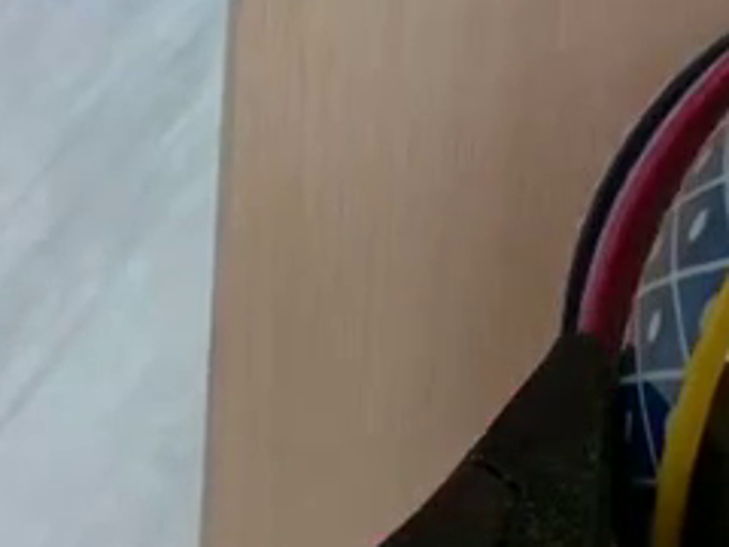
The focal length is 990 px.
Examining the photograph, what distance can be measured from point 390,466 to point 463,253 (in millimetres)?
48

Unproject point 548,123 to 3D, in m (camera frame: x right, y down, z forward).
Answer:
(0.038, -0.031, 0.199)

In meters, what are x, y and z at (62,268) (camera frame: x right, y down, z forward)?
(-0.095, -0.002, 0.339)

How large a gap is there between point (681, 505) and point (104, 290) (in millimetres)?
282

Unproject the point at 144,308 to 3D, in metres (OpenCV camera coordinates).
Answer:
(-0.069, 0.011, 0.339)

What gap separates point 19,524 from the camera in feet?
1.153

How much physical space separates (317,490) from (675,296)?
14.3 centimetres

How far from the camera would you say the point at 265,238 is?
0.208 meters

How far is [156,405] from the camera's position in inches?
13.51

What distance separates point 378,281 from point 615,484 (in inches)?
5.04

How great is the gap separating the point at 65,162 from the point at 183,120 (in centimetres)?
4.0

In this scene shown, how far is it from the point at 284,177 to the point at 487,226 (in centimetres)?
4.3

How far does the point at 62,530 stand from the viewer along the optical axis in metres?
0.351

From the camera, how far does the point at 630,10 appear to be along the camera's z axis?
0.194 m

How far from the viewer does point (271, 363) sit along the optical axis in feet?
0.698

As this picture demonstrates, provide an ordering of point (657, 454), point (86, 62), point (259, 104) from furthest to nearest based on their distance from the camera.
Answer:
point (86, 62), point (259, 104), point (657, 454)

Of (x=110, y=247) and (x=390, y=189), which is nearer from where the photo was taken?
(x=390, y=189)

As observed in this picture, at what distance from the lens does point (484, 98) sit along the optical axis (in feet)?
0.653

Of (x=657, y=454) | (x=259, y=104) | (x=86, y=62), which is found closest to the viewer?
(x=657, y=454)

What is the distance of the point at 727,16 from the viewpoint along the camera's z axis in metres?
0.192

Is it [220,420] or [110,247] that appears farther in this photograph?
[110,247]

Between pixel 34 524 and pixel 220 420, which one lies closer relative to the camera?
pixel 220 420

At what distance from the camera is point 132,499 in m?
0.348
